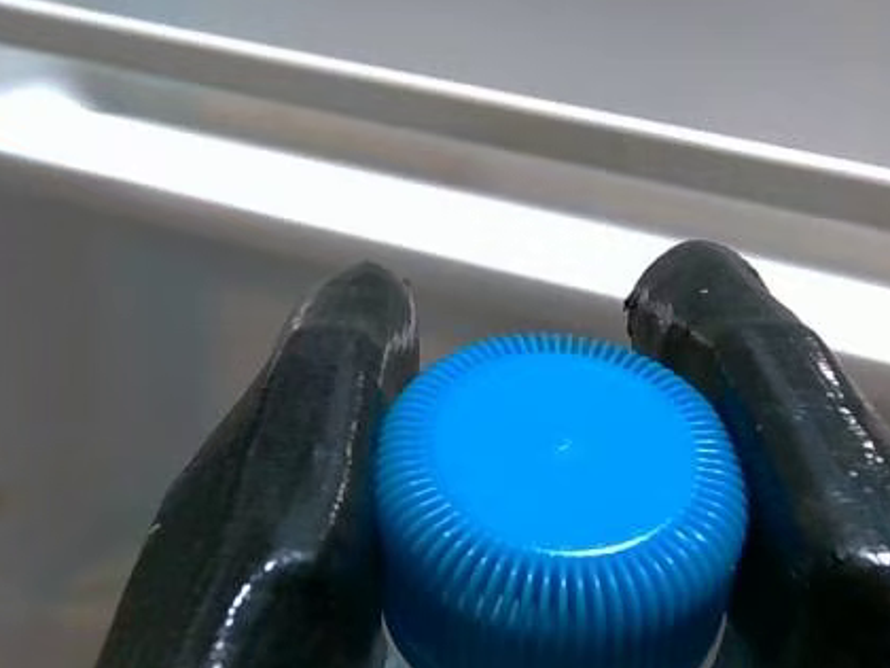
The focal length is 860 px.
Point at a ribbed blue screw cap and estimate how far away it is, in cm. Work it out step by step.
Position in the image: (562, 516)
Edge pixels: (382, 535), (742, 535)
Span in the image = 742 - 382 = 360 px
Actual span ~ 2.6 cm
Distance = focal length * actual span / span in the image = 860 * 2.6 / 360 = 6.2 cm
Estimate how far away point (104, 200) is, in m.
0.303
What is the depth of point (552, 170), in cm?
24.8
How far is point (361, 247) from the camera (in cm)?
26.6
